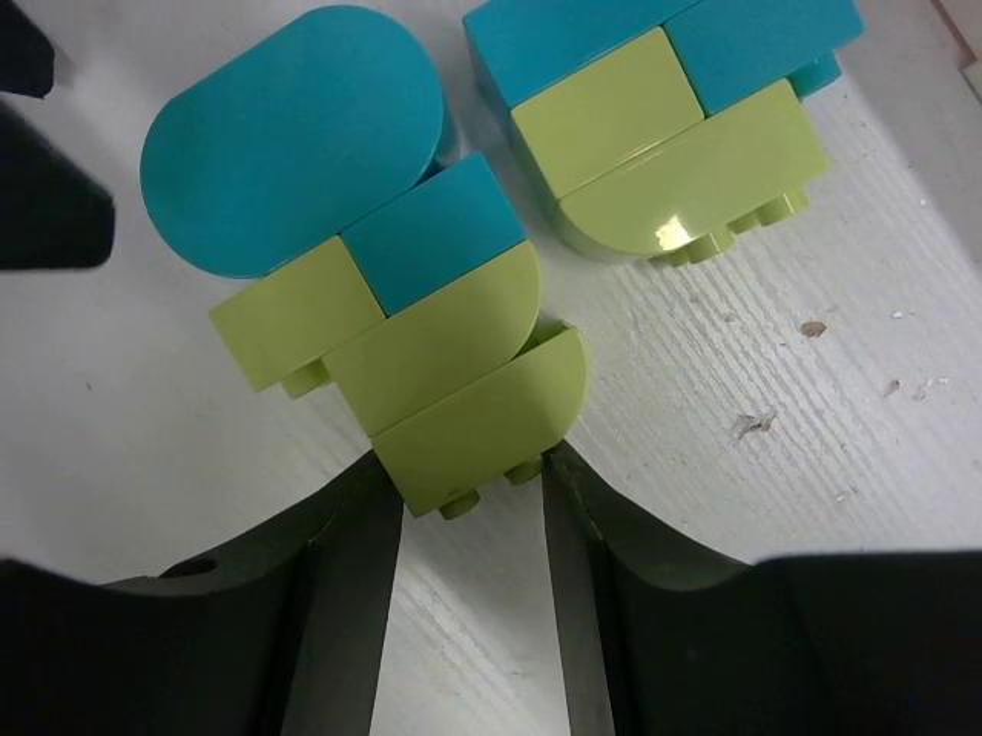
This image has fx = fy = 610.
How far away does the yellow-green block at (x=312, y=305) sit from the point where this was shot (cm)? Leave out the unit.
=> 11.8
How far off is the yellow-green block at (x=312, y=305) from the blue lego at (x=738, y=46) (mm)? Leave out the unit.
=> 92
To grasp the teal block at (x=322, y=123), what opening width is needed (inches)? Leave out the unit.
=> 1.5
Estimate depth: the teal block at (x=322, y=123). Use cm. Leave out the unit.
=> 11.4
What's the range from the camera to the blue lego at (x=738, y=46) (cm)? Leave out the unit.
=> 10.9
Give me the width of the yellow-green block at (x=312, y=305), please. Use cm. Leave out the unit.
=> 1.9
